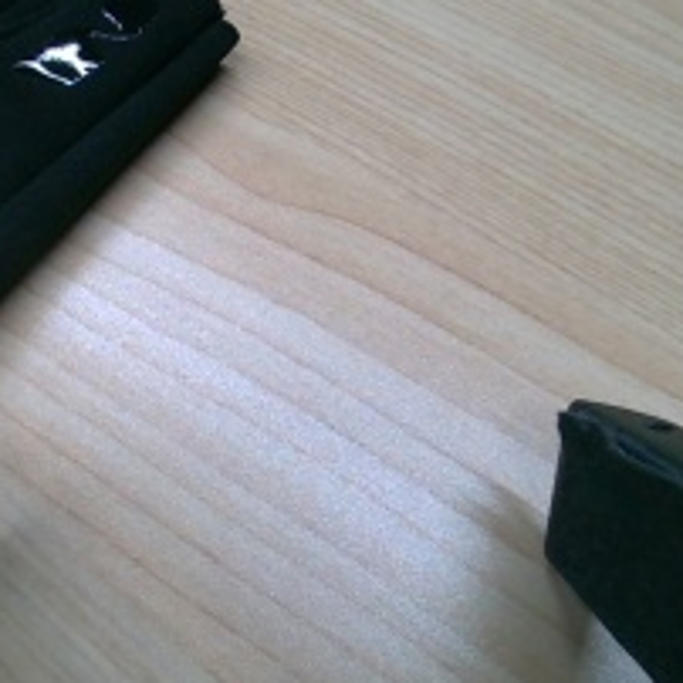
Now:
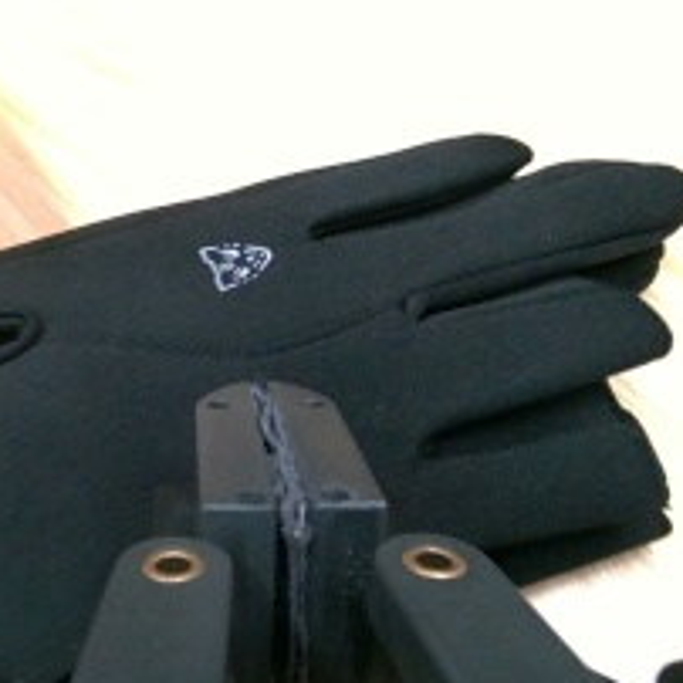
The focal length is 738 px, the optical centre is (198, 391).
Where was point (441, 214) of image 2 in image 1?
out of view
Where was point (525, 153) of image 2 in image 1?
out of view
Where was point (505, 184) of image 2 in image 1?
out of view
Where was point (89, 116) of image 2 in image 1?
out of view
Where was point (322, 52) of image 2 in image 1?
out of view
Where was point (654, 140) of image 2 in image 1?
out of view
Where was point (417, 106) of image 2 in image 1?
out of view
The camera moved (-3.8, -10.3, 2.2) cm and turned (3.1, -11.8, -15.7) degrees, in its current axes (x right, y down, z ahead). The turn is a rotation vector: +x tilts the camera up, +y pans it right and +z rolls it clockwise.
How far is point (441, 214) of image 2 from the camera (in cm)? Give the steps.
Same point in image 1: out of view, so can't triangulate
Depth ≈ 15.6 cm
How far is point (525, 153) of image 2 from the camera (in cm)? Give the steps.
Same point in image 1: out of view, so can't triangulate
Depth ≈ 16.6 cm
